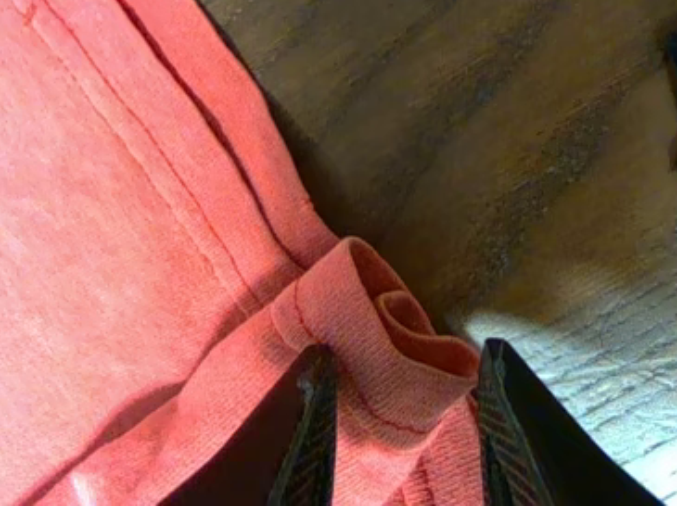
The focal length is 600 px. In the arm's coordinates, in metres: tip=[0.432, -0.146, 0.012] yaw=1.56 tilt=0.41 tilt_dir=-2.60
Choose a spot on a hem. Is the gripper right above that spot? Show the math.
Hem: pixel (370, 323)
Spot straight below the gripper: (410, 374)
Offset right in the image ≈ -0.007 m
Offset up in the image ≈ 0.009 m
Image right, in the arm's axes = (cos(yaw), sin(yaw)) = (cos(1.56), sin(1.56)) = (0.011, 1.000)
Image up, in the arm's axes = (-sin(yaw), cos(yaw)) = (-1.000, 0.011)
Move = offset right * image right + offset up * image up = -0.007 * (0.011, 1.000) + 0.009 * (-1.000, 0.011) = (-0.009, -0.007) m
New position = tip + move = (0.432, -0.146) + (-0.009, -0.007) = (0.423, -0.153) m
Distance to move = sqrt((-0.009)^2 + (-0.007)^2) = 0.011 m
Lined up (within 0.02 m)? 0.011 < 0.02, so yes
